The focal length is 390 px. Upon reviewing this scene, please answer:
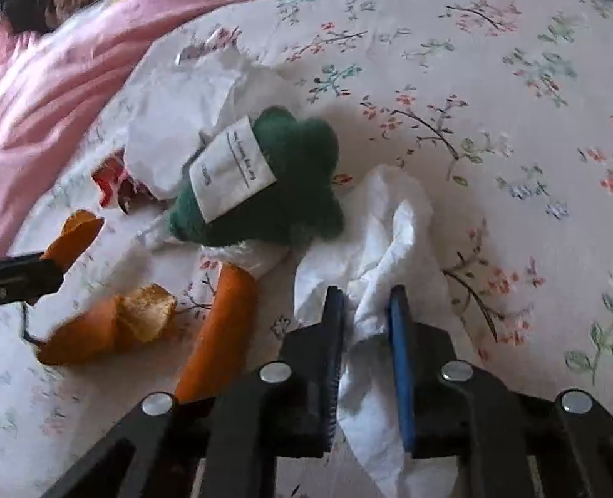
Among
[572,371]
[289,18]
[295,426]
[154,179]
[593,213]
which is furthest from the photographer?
[289,18]

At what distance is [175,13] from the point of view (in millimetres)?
352

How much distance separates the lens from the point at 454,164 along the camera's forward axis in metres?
0.162

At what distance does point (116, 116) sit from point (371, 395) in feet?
1.005

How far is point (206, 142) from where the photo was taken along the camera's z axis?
0.507ft

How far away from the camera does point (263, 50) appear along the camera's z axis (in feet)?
0.885

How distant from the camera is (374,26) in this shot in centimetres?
24.0

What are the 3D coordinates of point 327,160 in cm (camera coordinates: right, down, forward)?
(0.8, -3.5, 15.0)

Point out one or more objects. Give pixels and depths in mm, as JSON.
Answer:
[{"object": "crumpled white tissue", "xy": [386, 237], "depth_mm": 136}, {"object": "green plush", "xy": [279, 186], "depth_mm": 142}]

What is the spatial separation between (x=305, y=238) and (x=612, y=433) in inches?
4.97

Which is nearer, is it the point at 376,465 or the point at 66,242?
the point at 376,465

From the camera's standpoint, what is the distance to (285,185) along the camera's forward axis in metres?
0.143

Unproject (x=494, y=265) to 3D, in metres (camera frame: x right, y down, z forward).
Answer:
(0.070, 0.008, 0.132)

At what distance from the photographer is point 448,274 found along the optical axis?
0.450 feet

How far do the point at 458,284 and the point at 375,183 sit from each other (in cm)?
5.1

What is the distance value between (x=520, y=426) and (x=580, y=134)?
151 millimetres

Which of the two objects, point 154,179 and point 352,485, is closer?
point 352,485

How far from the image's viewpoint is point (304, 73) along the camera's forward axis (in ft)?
0.777
